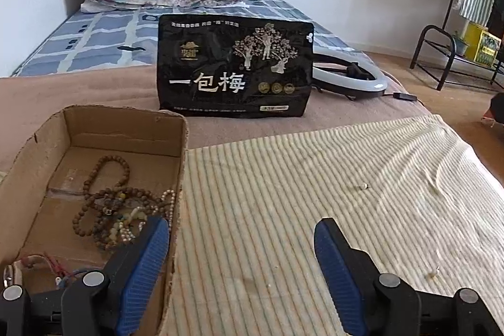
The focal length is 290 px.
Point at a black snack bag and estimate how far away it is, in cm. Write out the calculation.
Pixel: (218, 66)
Endpoints: (232, 116), (236, 16)
Apparent span = √((236 − 232)² + (116 − 16)²) = 100 px
Physical span ≈ 15.2 cm
Depth = focal length × physical span ÷ apparent span = 290 × 15.2 ÷ 100 = 44.1 cm
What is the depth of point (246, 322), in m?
0.215
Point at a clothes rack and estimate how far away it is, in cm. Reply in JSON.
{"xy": [446, 48], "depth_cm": 158.3}
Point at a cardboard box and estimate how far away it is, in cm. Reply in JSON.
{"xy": [31, 211], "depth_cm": 24.6}
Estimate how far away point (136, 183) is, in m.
0.313
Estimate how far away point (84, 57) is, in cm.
59.9
